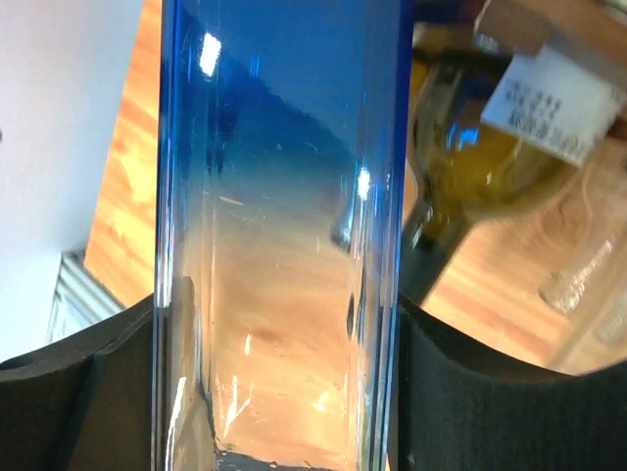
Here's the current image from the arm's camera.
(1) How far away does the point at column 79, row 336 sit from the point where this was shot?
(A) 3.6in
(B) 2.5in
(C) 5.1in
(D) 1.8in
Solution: (A)
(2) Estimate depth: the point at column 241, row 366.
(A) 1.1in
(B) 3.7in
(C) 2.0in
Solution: (B)
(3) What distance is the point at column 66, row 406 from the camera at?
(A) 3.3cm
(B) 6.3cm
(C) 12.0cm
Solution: (B)
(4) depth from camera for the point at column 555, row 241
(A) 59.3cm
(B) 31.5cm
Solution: (B)
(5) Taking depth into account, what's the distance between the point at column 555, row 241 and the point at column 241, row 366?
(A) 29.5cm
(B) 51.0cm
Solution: (A)
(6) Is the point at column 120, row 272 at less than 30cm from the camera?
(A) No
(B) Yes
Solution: (A)
